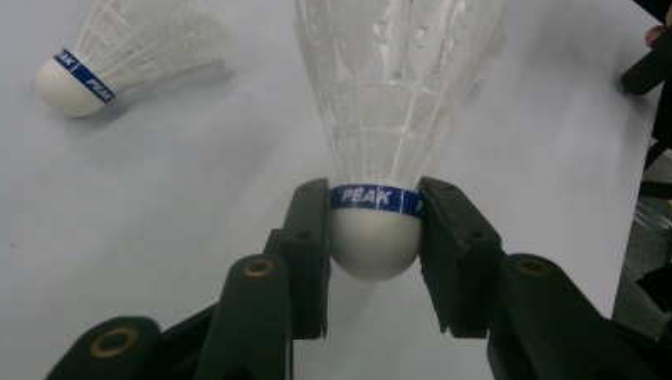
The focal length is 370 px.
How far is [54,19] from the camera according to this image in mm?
186

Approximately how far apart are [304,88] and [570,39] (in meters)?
0.250

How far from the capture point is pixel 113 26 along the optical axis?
0.152m

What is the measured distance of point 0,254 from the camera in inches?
5.54

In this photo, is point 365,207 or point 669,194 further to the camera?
point 669,194

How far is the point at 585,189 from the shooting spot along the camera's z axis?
24.3cm

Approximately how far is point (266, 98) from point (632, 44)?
35.2cm

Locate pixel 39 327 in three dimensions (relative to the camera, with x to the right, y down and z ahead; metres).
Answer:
(-0.109, 0.051, 0.135)

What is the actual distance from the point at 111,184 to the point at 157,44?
0.065 metres

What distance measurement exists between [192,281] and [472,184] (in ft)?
0.532

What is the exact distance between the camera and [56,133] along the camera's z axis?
164 millimetres

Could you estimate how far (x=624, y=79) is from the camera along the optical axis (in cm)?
29.3

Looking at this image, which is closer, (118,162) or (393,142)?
(393,142)

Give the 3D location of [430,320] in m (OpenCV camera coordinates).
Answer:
(0.046, 0.064, 0.178)

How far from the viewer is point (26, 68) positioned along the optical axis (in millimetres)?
172

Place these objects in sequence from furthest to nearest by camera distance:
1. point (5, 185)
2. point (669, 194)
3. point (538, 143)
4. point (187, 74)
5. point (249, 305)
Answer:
point (669, 194) → point (538, 143) → point (187, 74) → point (5, 185) → point (249, 305)

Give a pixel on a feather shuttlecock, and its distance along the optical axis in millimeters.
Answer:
(395,86), 79 millimeters

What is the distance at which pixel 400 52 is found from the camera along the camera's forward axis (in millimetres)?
78
